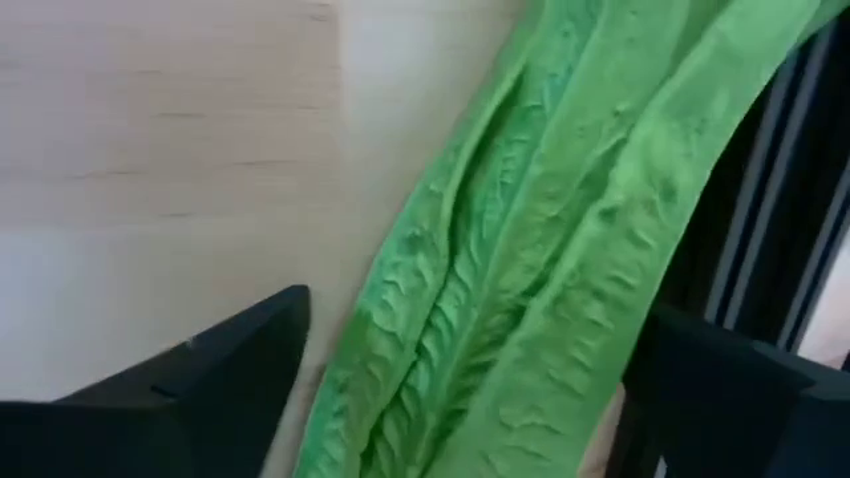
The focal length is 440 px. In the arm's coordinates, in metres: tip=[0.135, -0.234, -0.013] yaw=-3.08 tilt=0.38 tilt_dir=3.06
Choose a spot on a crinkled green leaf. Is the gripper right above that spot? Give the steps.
Crinkled green leaf: at (533, 266)
Where the gripper would land: (464, 312)
Error right in the image ≈ 0.011 m
Error up in the image ≈ 0.017 m
Image right, in the arm's axes = (cos(yaw), sin(yaw)) = (cos(-3.08), sin(-3.08)) = (-0.998, -0.062)
Image up, in the arm's axes = (-sin(yaw), cos(yaw)) = (0.062, -0.998)
Move = error right × image right + error up × image up = 0.011 × (-0.998, -0.062) + 0.017 × (0.062, -0.998) = (-0.010, -0.018) m
New position = tip + move = (0.135, -0.234) + (-0.010, -0.018) = (0.125, -0.252) m
Length of the move = √((-0.010)² + (-0.018)²) = 0.021 m
Lined up (within 0.02 m)? 0.021 ≥ 0.02, so no
